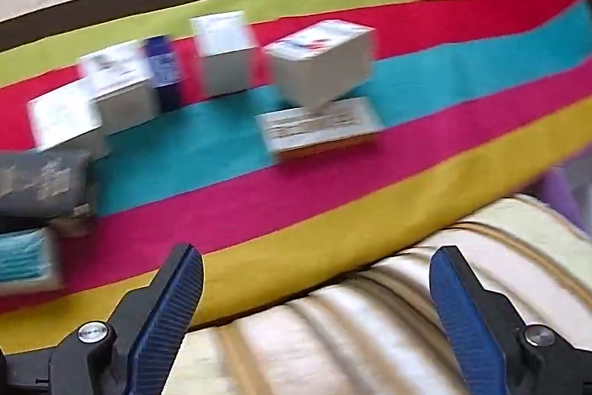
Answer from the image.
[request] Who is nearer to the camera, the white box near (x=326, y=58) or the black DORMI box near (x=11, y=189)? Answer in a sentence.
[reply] The black DORMI box is the nearer one.
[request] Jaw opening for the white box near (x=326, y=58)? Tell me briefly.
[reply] Looks like 5.5 cm.
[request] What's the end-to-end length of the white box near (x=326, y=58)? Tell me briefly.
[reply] Roughly 7.7 cm at its longest.
